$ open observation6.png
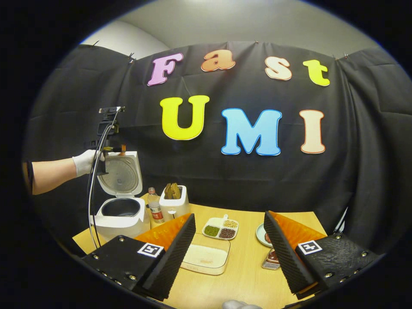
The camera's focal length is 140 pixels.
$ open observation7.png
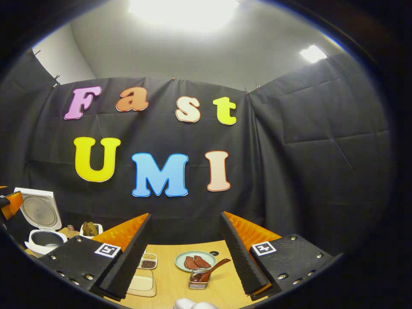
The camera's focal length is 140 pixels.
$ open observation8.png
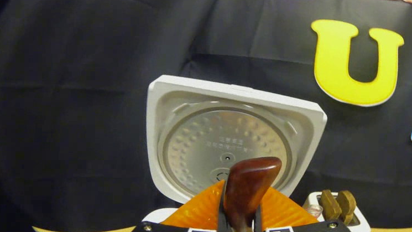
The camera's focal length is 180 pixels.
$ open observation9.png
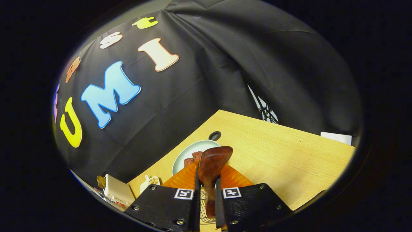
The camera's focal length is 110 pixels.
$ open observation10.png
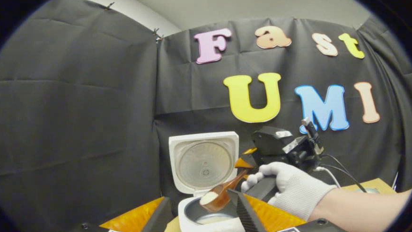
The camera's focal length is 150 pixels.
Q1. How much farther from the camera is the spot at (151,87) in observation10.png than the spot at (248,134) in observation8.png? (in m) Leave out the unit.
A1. 0.873

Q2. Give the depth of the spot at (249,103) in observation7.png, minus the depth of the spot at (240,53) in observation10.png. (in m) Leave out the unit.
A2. 0.279

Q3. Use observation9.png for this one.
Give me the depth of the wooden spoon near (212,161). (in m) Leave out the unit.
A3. 0.081

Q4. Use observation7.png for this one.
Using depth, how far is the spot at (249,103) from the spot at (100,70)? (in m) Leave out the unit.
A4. 2.145

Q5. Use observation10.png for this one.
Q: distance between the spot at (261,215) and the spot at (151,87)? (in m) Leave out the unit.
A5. 1.133

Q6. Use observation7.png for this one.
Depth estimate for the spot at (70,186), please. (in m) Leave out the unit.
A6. 0.515

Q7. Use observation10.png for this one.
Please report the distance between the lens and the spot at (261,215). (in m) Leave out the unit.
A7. 0.090

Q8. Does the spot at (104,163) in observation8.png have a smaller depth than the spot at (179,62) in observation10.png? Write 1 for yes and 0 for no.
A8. 1

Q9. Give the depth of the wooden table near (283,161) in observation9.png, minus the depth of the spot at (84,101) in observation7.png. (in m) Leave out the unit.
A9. -0.453

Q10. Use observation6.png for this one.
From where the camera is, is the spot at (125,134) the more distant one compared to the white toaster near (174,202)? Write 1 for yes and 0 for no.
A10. 1

